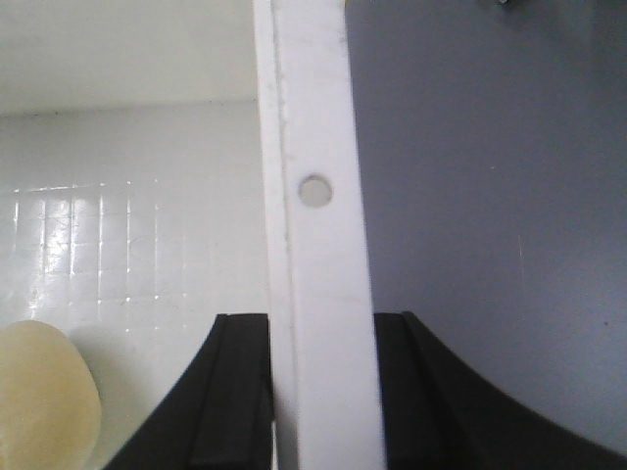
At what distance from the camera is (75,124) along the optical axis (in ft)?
1.08

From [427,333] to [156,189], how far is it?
24.3 cm

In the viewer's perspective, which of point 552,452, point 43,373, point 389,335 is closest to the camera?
point 552,452

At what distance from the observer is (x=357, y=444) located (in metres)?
0.07

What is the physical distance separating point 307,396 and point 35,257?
310 millimetres

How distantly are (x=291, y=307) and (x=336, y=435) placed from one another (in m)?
0.02

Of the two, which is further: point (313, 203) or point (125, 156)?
point (125, 156)

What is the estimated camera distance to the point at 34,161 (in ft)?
1.11

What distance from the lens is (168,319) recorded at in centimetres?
29.7

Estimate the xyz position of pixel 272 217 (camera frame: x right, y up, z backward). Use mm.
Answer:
(-7, 0, -83)

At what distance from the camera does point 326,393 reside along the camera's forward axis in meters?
0.08

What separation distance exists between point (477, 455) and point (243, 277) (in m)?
0.27

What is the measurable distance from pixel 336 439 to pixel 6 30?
275 mm

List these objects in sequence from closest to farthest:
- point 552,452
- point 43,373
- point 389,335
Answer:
point 552,452, point 389,335, point 43,373

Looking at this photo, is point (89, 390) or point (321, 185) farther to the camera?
point (89, 390)

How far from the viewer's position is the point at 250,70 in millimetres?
291

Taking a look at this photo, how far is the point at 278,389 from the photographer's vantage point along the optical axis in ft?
0.29

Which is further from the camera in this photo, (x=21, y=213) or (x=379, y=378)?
(x=21, y=213)

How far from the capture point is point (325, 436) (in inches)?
2.87

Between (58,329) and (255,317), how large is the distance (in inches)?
9.81

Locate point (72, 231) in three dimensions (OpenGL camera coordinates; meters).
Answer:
(-0.152, -0.008, -0.310)

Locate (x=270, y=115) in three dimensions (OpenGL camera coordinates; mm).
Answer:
(-7, 18, -86)

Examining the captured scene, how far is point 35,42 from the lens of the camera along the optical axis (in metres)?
0.27
